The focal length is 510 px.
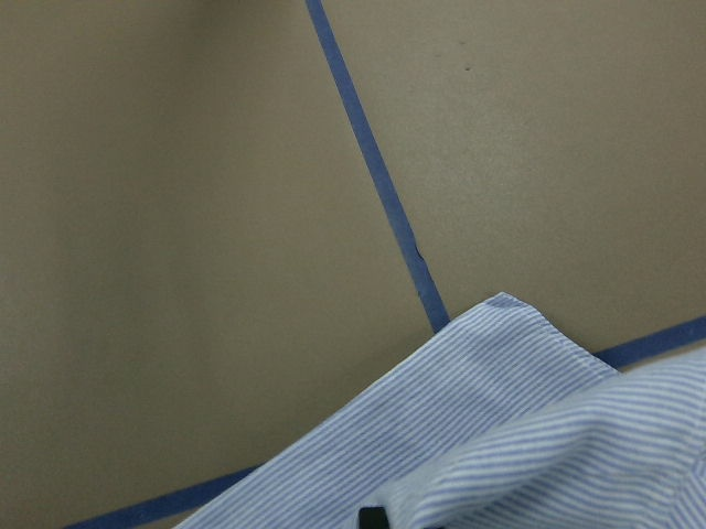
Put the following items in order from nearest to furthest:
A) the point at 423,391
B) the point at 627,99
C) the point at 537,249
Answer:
1. the point at 423,391
2. the point at 537,249
3. the point at 627,99

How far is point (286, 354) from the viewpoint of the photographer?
258 millimetres

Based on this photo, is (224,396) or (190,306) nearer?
(224,396)

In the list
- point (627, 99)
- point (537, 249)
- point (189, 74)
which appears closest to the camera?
point (537, 249)

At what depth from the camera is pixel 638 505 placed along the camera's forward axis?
208 mm

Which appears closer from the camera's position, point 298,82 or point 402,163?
point 402,163

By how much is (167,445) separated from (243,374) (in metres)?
0.049

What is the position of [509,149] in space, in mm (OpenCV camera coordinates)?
(87, -64, 286)

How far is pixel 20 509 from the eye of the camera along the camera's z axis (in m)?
0.247

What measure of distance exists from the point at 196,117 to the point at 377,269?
15.7cm

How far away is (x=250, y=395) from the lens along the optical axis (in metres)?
0.253

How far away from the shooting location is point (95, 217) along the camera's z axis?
305mm

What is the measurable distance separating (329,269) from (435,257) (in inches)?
2.22

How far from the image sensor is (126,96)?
338mm

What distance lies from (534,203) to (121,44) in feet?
0.976

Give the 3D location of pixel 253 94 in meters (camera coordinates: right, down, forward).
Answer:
(-0.064, -0.107, 0.324)

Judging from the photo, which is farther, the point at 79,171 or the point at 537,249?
the point at 79,171

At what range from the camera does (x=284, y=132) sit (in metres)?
0.310

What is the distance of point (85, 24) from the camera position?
36.8 cm

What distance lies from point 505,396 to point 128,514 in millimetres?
185

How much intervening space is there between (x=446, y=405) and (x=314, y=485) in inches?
2.70

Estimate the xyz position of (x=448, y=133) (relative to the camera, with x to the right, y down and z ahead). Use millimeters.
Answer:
(54, -74, 294)

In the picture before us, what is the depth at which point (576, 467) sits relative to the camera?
202 mm
